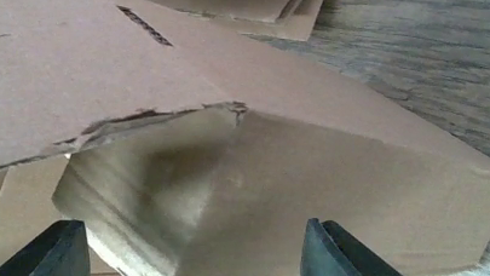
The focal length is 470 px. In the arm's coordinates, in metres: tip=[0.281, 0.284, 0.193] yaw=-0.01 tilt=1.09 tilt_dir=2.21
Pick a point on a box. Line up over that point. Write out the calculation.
Box: at (287, 151)
Where the gripper would land: (222, 248)
Gap right in the picture ~ 0.012 m
Gap up in the picture ~ 0.020 m
Picture right, in the arm's axes = (cos(yaw), sin(yaw)) = (cos(-0.01), sin(-0.01)) = (1.000, -0.010)
Picture up, in the arm's axes = (-sin(yaw), cos(yaw)) = (0.010, 1.000)
Move = gap right * picture right + gap up * picture up = 0.012 * (1.000, -0.010) + 0.020 * (0.010, 1.000) = (0.012, 0.020) m
New position = tip + move = (0.281, 0.284) + (0.012, 0.020) = (0.293, 0.304) m
Distance to move = sqrt(0.012**2 + 0.020**2) = 0.023 m
Lined up before moving (within 0.02 m)? 0.023 >= 0.02, so no
